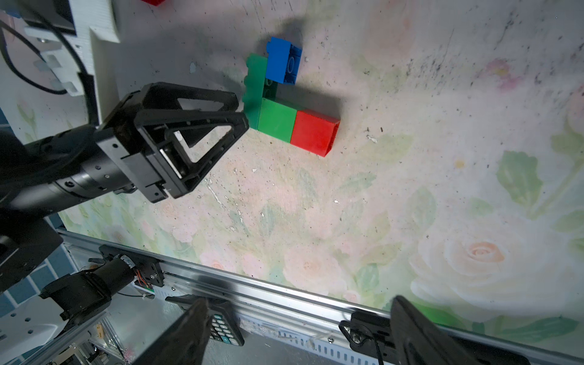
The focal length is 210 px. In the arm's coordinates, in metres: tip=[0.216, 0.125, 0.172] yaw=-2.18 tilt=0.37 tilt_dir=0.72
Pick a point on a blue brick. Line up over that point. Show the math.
Blue brick: pixel (284, 55)
Spot straight below the gripper: (346, 182)
Gap right in the picture ≈ -0.061 m
Gap up in the picture ≈ 0.119 m
Picture right, in the arm's axes = (cos(yaw), sin(yaw)) = (cos(-2.18), sin(-2.18)) = (-0.572, -0.820)
Picture up, in the arm's axes = (-sin(yaw), cos(yaw)) = (0.820, -0.572)
Move = gap right · picture right + gap up · picture up = -0.061 · (-0.572, -0.820) + 0.119 · (0.820, -0.572) = (0.132, -0.018) m
Goal = tip + move = (0.216, 0.125) + (0.132, -0.018) = (0.348, 0.107) m
Length of the move = √(0.132² + (-0.018)²) = 0.133 m
Lined up already (within 0.02 m)? 0.133 ≥ 0.02, so no
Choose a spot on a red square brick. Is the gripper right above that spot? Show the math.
Red square brick: pixel (315, 126)
Spot straight below the gripper: (346, 182)
Gap right in the picture ≈ -0.030 m
Gap up in the picture ≈ 0.062 m
Picture right, in the arm's axes = (cos(yaw), sin(yaw)) = (cos(-2.18), sin(-2.18)) = (-0.572, -0.820)
Picture up, in the arm's axes = (-sin(yaw), cos(yaw)) = (0.820, -0.572)
Move = gap right · picture right + gap up · picture up = -0.030 · (-0.572, -0.820) + 0.062 · (0.820, -0.572) = (0.068, -0.011) m
Goal = tip + move = (0.216, 0.125) + (0.068, -0.011) = (0.284, 0.114) m
Length of the move = √(0.068² + (-0.011)²) = 0.069 m
Lined up (within 0.02 m)? 0.069 ≥ 0.02, so no
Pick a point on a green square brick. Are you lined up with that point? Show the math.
Green square brick: pixel (276, 114)
Spot straight below the gripper: (346, 182)
Gap right in the picture ≈ -0.070 m
Gap up in the picture ≈ 0.071 m
Picture right, in the arm's axes = (cos(yaw), sin(yaw)) = (cos(-2.18), sin(-2.18)) = (-0.572, -0.820)
Picture up, in the arm's axes = (-sin(yaw), cos(yaw)) = (0.820, -0.572)
Move = gap right · picture right + gap up · picture up = -0.070 · (-0.572, -0.820) + 0.071 · (0.820, -0.572) = (0.098, 0.017) m
Goal = tip + move = (0.216, 0.125) + (0.098, 0.017) = (0.314, 0.142) m
Length of the move = √(0.098² + 0.017²) = 0.099 m
Lined up (within 0.02 m)? 0.099 ≥ 0.02, so no
